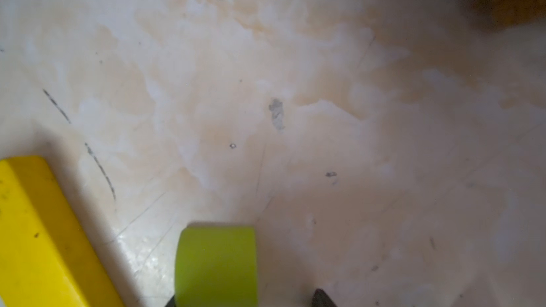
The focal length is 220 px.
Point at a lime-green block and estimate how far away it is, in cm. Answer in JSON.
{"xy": [215, 263], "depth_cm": 8.3}
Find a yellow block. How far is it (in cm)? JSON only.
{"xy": [8, 207], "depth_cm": 7.9}
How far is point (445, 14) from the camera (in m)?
0.09
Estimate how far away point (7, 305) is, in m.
0.08
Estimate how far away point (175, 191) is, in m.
0.09
